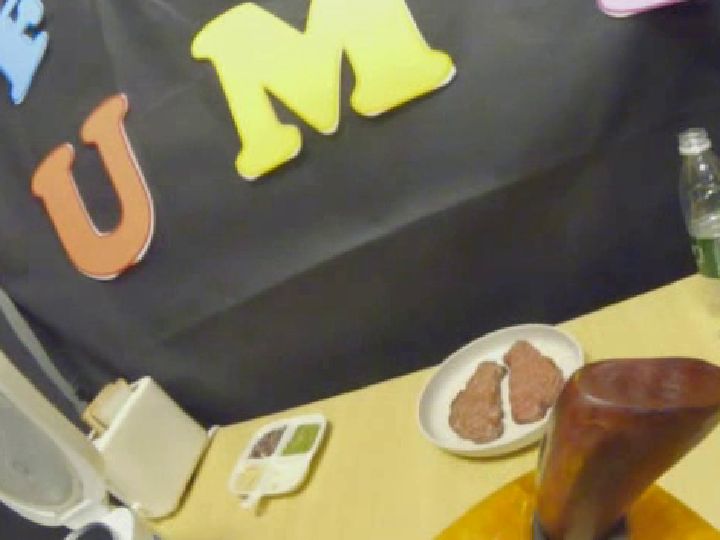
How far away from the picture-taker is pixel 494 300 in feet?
2.271

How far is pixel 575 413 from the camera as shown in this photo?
0.232 ft

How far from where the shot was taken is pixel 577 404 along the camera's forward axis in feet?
0.233

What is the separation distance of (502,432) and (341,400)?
31.2cm

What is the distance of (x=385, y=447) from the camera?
1.816ft

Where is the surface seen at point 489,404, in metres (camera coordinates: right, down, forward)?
(0.134, 0.166, 0.502)

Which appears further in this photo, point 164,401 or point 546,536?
point 164,401

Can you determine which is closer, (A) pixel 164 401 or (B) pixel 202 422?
(A) pixel 164 401

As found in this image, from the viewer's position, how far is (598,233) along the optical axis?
2.011 ft

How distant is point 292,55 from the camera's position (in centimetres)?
67.4

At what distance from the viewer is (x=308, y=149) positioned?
705 mm

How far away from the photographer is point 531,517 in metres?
0.102

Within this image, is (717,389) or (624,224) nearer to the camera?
(717,389)

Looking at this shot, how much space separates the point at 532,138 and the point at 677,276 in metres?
0.314

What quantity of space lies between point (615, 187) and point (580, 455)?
0.615 meters

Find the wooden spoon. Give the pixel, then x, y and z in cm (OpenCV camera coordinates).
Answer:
(616, 439), at (3.9, 3.1, 6.6)

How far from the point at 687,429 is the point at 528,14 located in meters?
0.653

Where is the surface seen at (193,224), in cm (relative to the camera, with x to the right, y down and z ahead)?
(-28.8, -8.3, 79.2)
